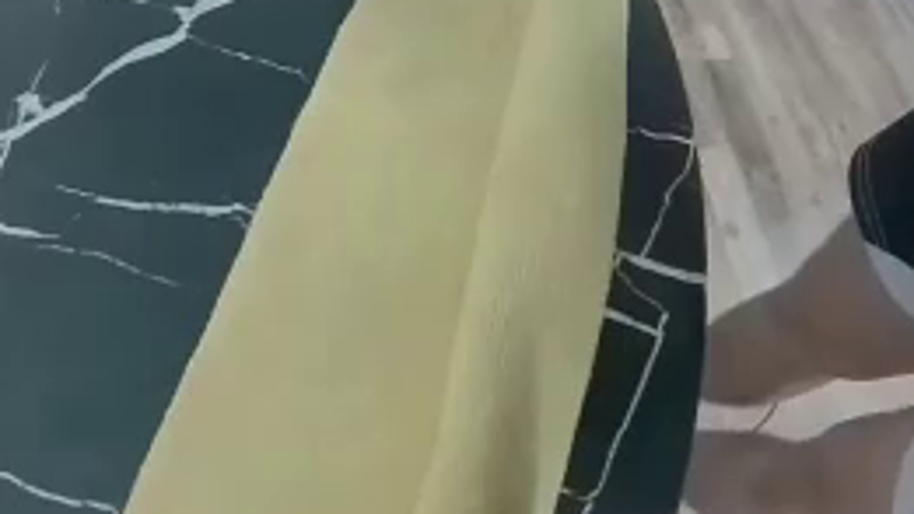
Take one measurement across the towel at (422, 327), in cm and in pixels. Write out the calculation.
Actual size: about 9.8 cm
Opposite edges: (225, 285), (591, 364)
Size in the image = sqrt((591 - 225)^2 + (364 - 285)^2) = 374 px
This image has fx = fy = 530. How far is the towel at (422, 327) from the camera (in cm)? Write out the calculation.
Distance = focal length * actual size / size in the image = 530 * 9.8 / 374 = 13.9 cm
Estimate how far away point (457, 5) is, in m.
0.15
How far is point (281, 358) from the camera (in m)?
0.13
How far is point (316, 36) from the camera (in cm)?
15.1
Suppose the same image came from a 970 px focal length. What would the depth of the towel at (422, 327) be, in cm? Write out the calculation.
Distance = focal length * actual size / size in the image = 970 * 9.8 / 374 = 25.4 cm
